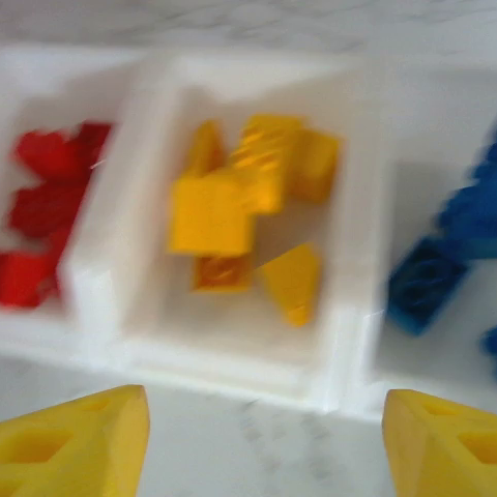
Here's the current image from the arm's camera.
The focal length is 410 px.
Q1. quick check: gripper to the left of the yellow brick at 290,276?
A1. yep

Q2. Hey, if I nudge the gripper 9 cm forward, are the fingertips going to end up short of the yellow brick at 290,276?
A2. yep

